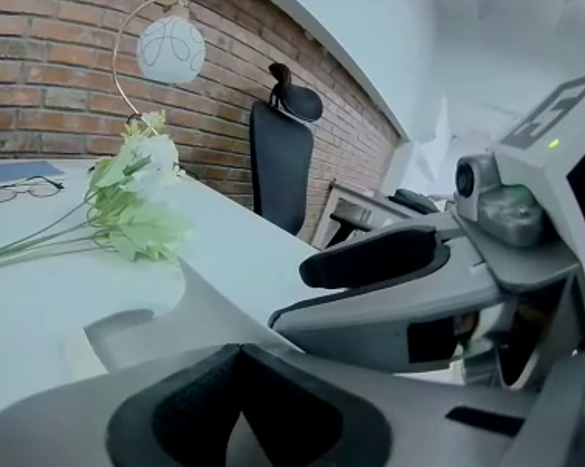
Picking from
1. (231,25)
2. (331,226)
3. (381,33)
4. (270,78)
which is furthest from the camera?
(331,226)

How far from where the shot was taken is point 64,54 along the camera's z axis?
0.993ft

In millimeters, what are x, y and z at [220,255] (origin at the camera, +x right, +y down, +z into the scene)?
(-84, 27, 263)

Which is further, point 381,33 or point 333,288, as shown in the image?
point 381,33

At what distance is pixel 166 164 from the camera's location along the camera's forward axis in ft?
0.70

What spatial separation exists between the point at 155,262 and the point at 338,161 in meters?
1.57

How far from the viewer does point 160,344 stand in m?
0.13

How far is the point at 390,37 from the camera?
1.24 m

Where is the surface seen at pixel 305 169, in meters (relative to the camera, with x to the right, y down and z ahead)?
(0.062, -0.280, 1.015)

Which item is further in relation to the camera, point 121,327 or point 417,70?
point 417,70

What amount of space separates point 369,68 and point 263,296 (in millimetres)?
1450

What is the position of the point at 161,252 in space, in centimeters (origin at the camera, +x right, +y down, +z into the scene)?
(-13.2, 2.0, 21.2)

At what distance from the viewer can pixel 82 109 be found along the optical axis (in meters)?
0.40

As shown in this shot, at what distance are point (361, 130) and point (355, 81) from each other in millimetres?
412

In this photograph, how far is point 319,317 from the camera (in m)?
0.09

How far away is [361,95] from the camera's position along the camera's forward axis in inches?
58.18

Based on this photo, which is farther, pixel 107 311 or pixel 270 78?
pixel 270 78

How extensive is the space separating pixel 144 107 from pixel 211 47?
305mm

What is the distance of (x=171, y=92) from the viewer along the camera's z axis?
1.893ft

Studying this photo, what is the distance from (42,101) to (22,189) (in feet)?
1.09

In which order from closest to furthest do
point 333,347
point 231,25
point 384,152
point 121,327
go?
point 333,347 → point 121,327 → point 231,25 → point 384,152

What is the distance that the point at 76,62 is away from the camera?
1.102 feet

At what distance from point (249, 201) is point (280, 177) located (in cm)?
31.3
